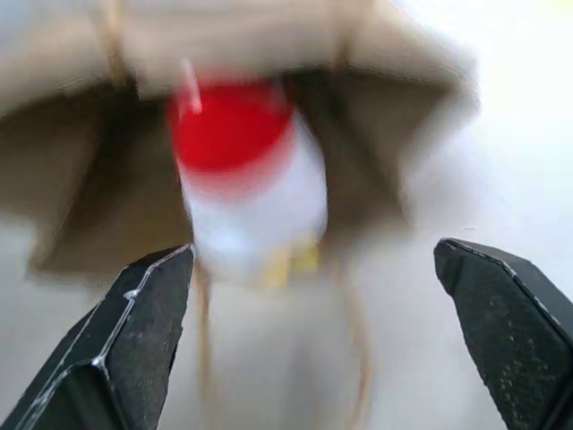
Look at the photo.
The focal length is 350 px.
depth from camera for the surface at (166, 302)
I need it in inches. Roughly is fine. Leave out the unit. 3
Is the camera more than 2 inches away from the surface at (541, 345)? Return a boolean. true
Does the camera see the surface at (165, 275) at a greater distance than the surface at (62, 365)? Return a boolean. true
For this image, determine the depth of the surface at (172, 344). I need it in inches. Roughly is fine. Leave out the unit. 3
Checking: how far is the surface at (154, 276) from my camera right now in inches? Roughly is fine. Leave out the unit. 3
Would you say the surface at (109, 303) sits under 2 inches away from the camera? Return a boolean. false
